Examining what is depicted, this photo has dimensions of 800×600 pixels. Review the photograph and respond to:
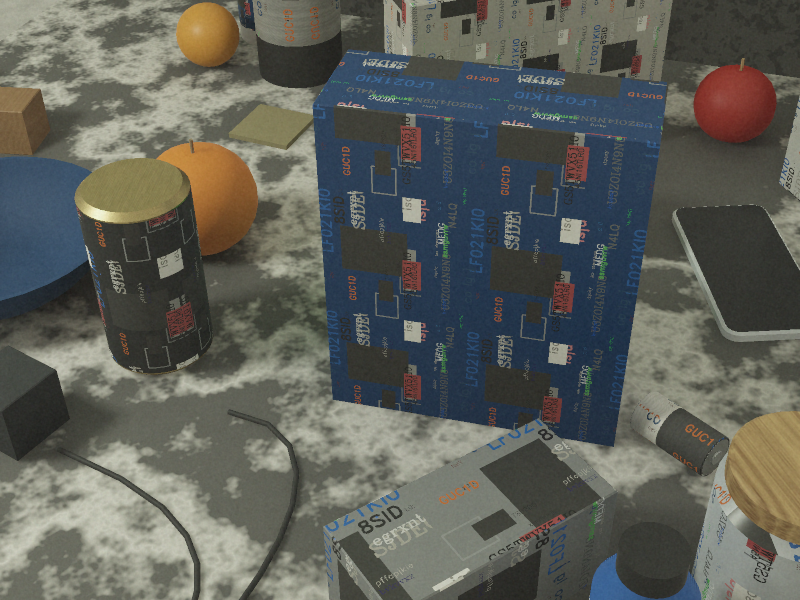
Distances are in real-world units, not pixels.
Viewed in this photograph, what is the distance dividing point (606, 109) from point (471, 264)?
0.107m

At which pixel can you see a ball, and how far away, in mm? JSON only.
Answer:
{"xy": [207, 34], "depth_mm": 982}

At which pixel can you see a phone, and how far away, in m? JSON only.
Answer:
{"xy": [742, 270], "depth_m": 0.757}

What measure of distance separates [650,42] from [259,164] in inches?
12.50

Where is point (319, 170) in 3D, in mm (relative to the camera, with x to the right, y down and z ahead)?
(-41, -67, 572)

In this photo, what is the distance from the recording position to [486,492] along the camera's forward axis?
1.735 feet

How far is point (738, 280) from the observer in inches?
29.48

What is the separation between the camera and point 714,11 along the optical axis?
3.873 feet

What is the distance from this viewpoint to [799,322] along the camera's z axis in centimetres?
71.4

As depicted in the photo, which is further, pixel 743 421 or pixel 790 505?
pixel 743 421

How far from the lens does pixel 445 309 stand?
0.608 m

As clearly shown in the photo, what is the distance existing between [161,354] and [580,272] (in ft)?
0.873

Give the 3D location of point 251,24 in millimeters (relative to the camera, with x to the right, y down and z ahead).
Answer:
(-139, -258, 1043)

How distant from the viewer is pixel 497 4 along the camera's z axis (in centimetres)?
78.0

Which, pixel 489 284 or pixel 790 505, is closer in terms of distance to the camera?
pixel 790 505

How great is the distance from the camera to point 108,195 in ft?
2.073

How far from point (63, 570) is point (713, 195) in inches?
21.21

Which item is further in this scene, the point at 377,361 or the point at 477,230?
the point at 377,361

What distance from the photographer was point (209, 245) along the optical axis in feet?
2.498
